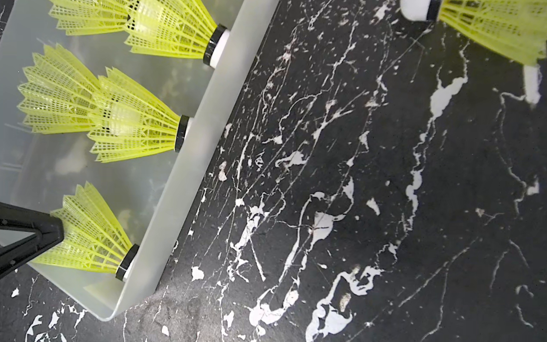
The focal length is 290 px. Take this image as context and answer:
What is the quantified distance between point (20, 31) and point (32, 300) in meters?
0.216

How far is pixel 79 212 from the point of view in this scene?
17.4cm

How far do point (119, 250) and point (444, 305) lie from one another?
216mm

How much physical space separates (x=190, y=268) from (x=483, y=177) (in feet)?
0.668

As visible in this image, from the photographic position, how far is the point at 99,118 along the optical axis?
197mm

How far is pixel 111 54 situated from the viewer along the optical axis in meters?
0.242

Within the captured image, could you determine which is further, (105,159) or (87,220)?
(105,159)

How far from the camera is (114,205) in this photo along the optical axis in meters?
0.226

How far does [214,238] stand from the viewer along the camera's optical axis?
219mm

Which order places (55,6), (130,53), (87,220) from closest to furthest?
1. (87,220)
2. (55,6)
3. (130,53)

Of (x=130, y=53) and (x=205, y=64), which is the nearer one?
(x=205, y=64)

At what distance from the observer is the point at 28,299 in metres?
0.223

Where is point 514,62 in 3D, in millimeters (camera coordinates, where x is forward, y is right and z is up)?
(222, 144, 61)

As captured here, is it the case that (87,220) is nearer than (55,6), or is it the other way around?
(87,220)

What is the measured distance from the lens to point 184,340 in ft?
0.693

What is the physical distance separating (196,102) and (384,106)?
0.447 ft

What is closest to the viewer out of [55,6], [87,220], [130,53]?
[87,220]

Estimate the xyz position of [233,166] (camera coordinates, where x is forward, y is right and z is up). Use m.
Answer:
(0.225, -0.033, 0.003)

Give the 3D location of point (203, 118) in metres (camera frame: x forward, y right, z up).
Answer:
(0.188, -0.047, 0.032)

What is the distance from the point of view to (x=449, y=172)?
0.707 ft

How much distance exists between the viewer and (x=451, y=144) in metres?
0.217

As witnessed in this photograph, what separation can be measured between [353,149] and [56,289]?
0.270 meters

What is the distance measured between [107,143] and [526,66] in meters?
0.273
